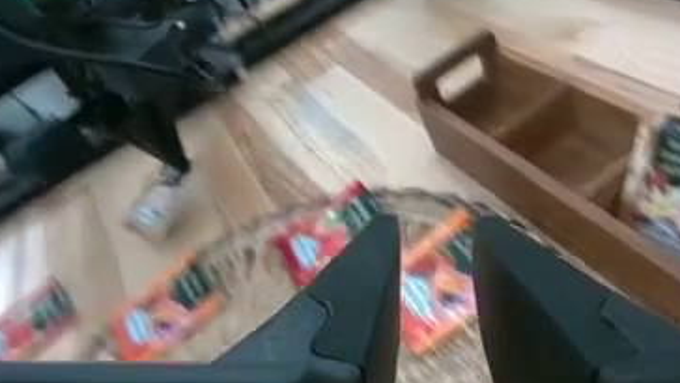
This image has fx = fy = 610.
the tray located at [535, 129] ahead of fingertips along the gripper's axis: 10.4 inches.
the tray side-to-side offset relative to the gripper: 3.4 inches to the right.
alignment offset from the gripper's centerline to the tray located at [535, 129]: 3.4 inches to the right, 3.1 inches down.
